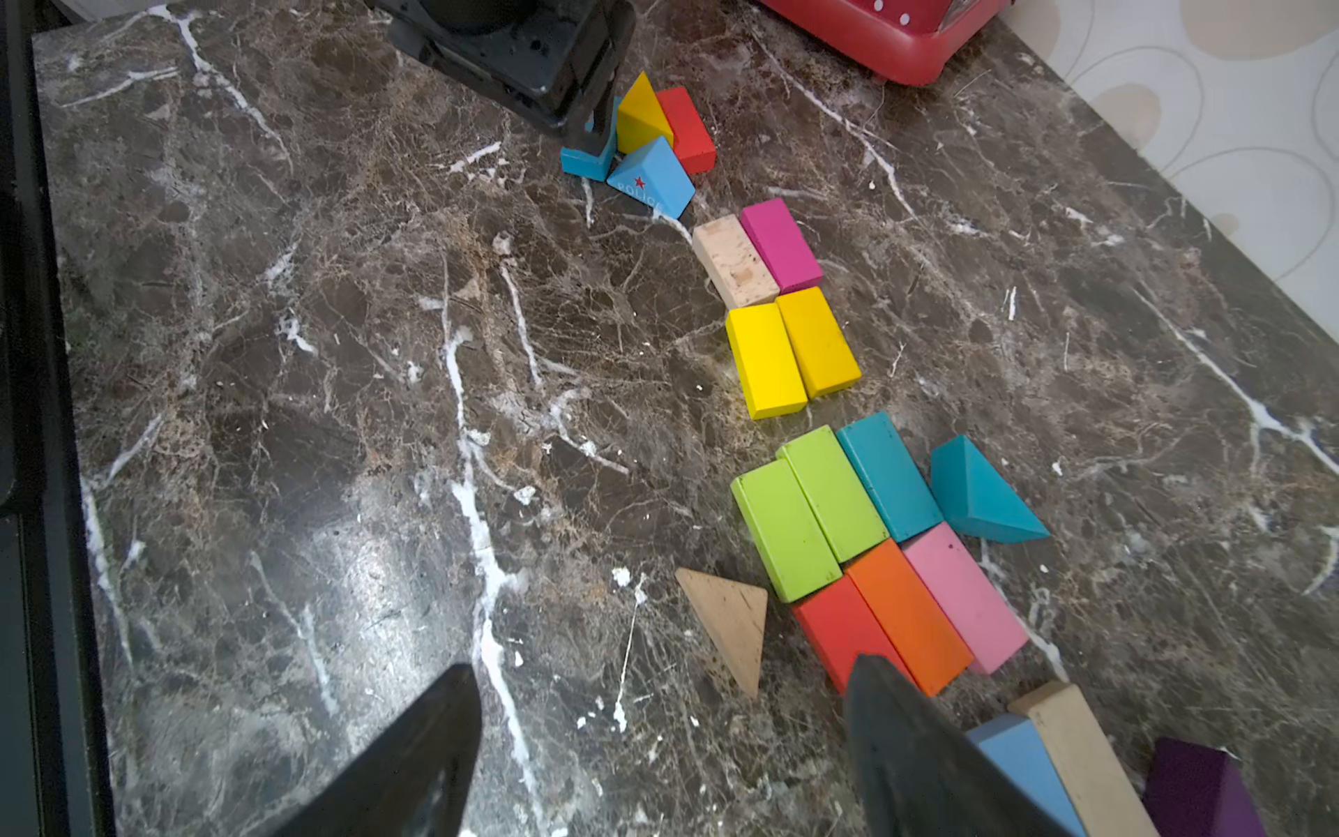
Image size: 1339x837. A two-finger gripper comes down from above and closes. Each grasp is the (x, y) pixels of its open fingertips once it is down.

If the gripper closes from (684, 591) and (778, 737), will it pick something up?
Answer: No

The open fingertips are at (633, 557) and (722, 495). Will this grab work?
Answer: No

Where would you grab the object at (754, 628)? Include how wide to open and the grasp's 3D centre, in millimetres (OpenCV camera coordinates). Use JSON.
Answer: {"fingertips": [[686, 644], [770, 578]], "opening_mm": 50, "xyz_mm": [30, 87, 224]}

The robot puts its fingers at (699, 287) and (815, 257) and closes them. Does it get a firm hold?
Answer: Yes

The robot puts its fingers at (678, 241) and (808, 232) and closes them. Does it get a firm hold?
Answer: No

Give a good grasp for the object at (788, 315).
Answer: [[704, 322], [835, 292]]

